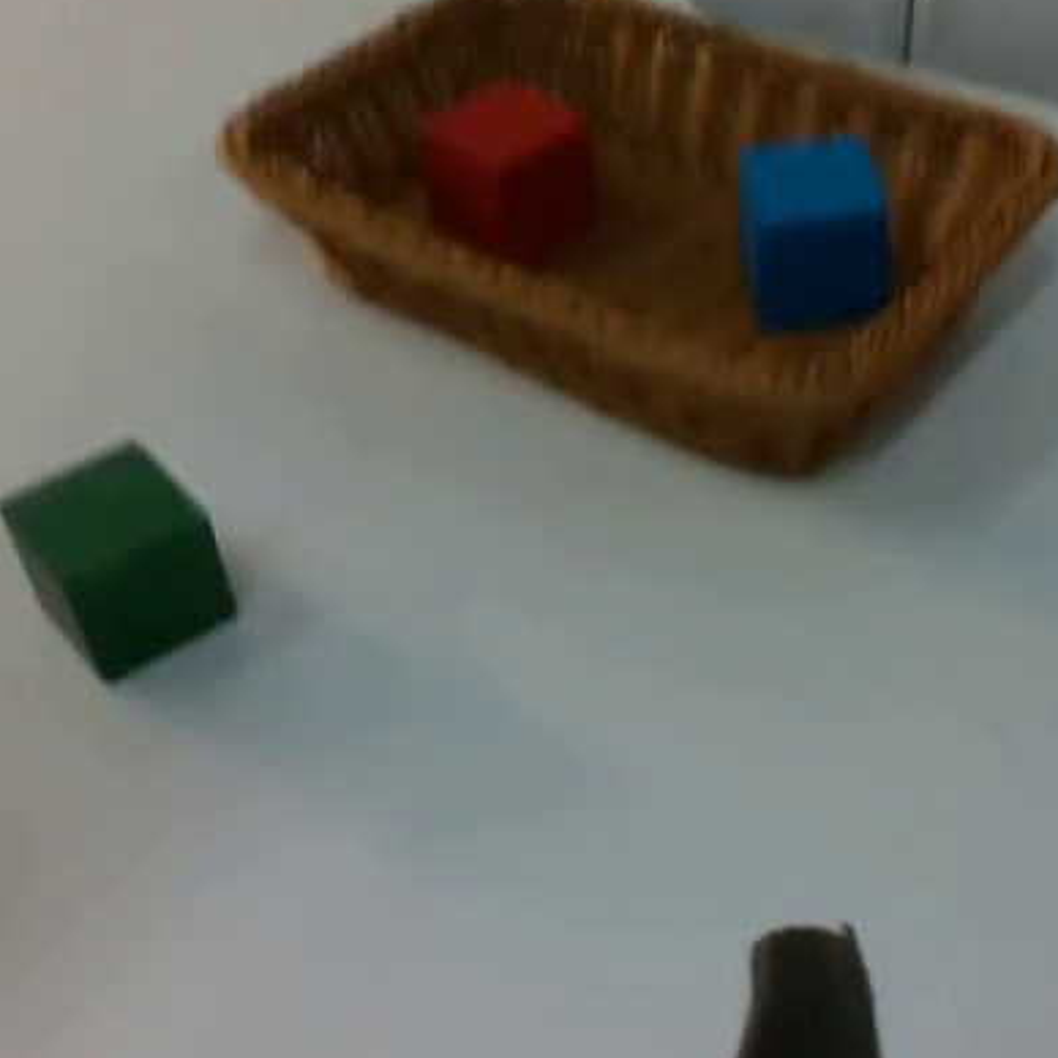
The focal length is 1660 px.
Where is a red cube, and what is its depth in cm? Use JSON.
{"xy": [508, 178], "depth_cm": 63.9}
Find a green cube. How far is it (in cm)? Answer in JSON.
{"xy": [115, 546], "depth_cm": 51.3}
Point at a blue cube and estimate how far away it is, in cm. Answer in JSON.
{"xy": [819, 249], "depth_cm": 61.3}
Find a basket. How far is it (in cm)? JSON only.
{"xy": [702, 77], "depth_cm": 70.2}
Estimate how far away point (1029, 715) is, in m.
0.517
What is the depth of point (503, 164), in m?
0.635
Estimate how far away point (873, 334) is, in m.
0.552
